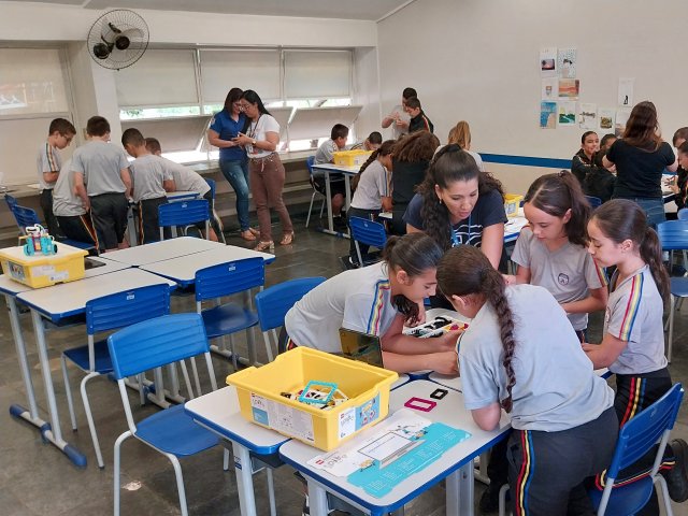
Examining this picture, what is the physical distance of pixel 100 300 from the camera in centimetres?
305

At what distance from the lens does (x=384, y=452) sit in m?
1.74

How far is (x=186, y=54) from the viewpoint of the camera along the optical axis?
317 inches

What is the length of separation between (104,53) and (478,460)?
222 inches

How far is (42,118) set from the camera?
721cm

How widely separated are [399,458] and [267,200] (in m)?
5.72

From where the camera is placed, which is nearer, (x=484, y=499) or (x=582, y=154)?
(x=484, y=499)

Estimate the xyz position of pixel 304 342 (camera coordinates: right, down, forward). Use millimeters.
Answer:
(-145, 312, 2422)

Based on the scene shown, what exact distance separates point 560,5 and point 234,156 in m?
3.99

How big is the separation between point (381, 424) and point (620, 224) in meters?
1.02

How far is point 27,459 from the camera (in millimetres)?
3234

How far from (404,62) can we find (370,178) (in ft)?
14.0

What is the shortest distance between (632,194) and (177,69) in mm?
5618

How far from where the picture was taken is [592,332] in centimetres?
440

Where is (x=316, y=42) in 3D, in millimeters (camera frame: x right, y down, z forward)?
(-369, -2897, 8812)

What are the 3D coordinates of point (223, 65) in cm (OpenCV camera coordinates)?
(-155, -248, 842)

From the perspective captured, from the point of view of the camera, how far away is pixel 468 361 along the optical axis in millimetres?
1750

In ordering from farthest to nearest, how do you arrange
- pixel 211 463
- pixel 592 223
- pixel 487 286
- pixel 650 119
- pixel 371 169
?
1. pixel 371 169
2. pixel 650 119
3. pixel 211 463
4. pixel 592 223
5. pixel 487 286

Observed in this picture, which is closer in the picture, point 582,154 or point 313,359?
point 313,359

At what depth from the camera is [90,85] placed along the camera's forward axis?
7.00 m

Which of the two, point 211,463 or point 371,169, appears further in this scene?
point 371,169

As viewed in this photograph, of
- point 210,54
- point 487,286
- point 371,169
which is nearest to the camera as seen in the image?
point 487,286

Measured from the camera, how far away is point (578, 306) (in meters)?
2.53
